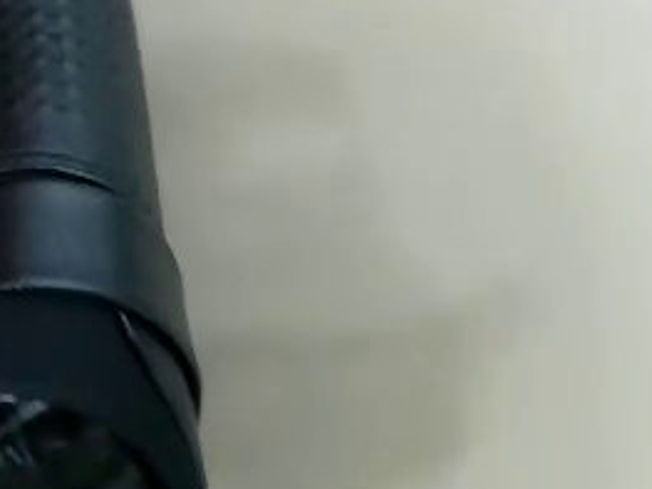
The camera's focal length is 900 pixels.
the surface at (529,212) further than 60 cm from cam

No

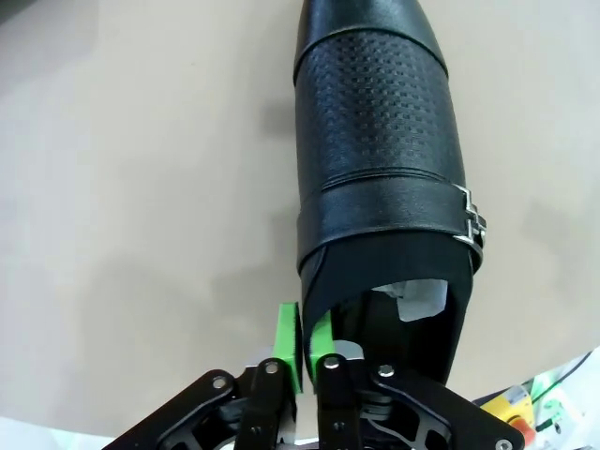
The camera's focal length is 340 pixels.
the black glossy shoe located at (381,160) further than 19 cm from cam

No

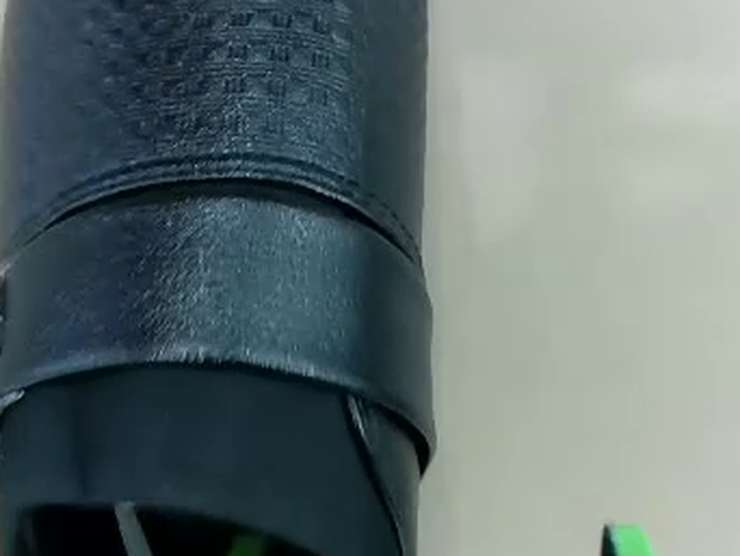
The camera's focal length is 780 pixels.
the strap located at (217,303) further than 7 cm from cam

Yes

